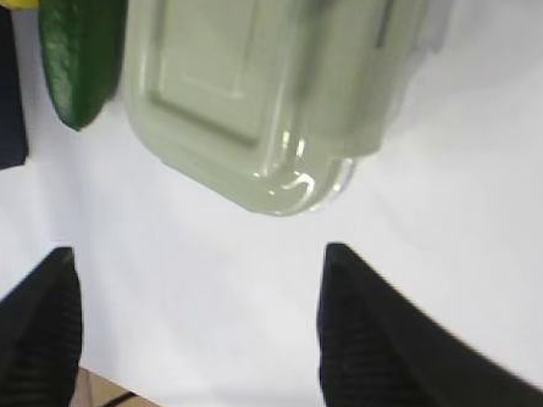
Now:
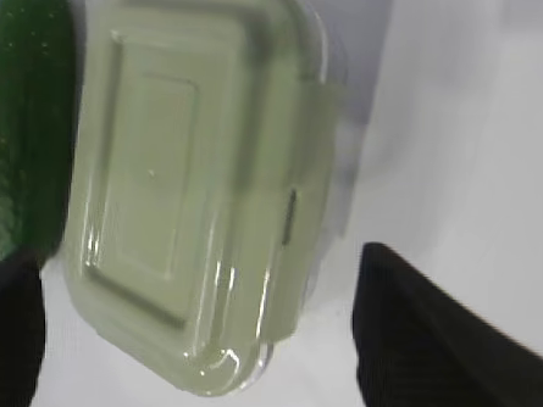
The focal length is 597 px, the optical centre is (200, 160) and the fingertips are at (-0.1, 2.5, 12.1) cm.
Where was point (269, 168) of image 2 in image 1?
out of view
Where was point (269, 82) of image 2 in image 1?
out of view
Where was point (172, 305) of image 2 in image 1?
[242, 125]
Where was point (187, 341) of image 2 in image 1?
[258, 161]
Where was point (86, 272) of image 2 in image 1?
[147, 97]
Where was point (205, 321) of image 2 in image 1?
[279, 140]
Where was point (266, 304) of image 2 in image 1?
[352, 116]
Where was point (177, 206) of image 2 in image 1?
[249, 17]
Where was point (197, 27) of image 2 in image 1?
out of view
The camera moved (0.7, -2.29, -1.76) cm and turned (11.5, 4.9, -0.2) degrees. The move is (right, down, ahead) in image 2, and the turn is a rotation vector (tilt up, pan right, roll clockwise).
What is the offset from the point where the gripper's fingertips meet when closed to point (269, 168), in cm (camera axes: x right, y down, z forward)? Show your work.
Same point in image 1: out of view, so can't triangulate
Estimated depth ≈ 18.4 cm
Right of the camera = (x - centre x) × depth / focal length = (269 - 200) × 18.4 / 597 = 2.1 cm
Down from the camera = (y - centre y) × depth / focal length = (168 - 160) × 18.4 / 597 = 0.2 cm
From the fingertips = (right, down, depth) - fingertips = (2.1, 0.2, 18.4) - (-0.1, 2.5, 12.1) = (2.2, -2.3, 6.3) cm
Is that point where the fingertips would close? no
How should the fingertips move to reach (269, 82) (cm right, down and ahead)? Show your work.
Same point in image 1: out of view, so can't triangulate
Estimated depth ≈ 18.1 cm
Right of the camera = (x - centre x) × depth / focal length = (269 - 200) × 18.1 / 597 = 2.1 cm
Down from the camera = (y - centre y) × depth / focal length = (82 - 160) × 18.1 / 597 = -2.4 cm
From the fingertips = (right, down, depth) - fingertips = (2.1, -2.4, 18.1) - (-0.1, 2.5, 12.1) = (2.2, -4.9, 6.0) cm
Is that point where the fingertips would close? no
